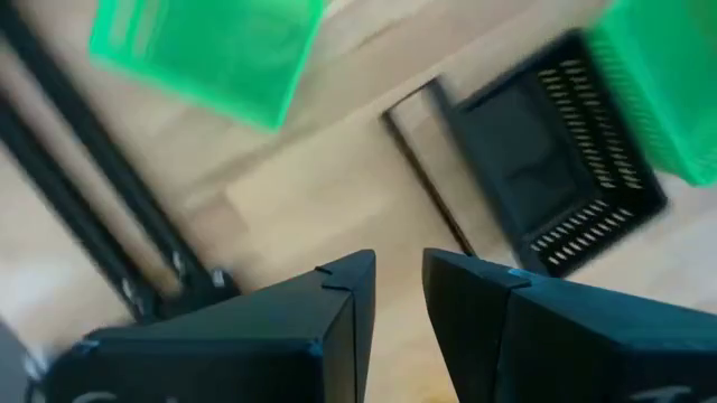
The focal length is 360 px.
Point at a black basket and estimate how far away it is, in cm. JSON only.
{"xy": [558, 167], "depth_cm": 34.0}
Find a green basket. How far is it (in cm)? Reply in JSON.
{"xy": [220, 49], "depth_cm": 32.2}
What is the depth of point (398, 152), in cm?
36.8
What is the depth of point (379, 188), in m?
0.37
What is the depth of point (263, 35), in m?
0.33
